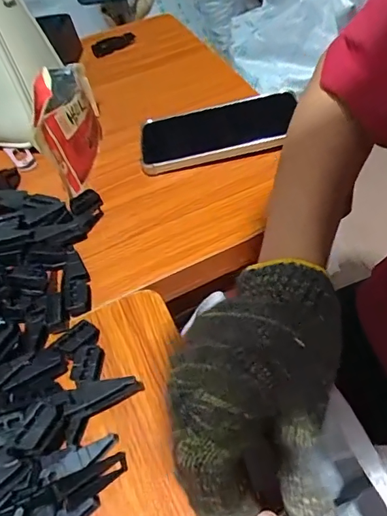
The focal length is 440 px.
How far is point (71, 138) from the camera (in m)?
0.42
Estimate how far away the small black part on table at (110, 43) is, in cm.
64.3
